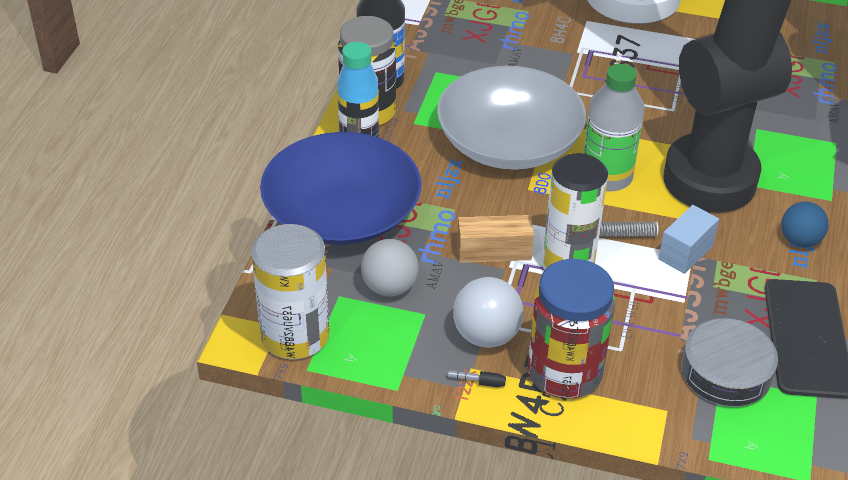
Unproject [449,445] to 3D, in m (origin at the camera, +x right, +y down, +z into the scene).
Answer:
(0.043, 0.348, 2.254)

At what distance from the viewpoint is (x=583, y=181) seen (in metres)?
1.248

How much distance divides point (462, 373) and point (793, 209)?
39.3 centimetres

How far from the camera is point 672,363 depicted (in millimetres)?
1266

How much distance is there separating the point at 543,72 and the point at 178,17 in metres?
1.789

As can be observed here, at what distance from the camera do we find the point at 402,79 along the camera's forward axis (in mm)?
1560

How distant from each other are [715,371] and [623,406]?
0.090m

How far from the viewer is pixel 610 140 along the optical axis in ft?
4.553

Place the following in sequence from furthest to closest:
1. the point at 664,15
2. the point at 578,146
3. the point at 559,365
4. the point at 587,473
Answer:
the point at 587,473, the point at 664,15, the point at 578,146, the point at 559,365

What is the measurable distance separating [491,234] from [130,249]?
1392mm

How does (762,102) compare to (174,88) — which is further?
(174,88)

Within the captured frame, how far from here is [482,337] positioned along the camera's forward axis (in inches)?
48.85

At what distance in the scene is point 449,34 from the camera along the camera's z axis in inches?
64.41

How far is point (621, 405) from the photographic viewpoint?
1.229 meters

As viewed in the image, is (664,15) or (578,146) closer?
(578,146)

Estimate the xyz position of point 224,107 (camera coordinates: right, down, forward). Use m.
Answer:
(-0.432, -0.287, 2.887)

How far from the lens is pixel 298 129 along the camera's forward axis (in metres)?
2.838
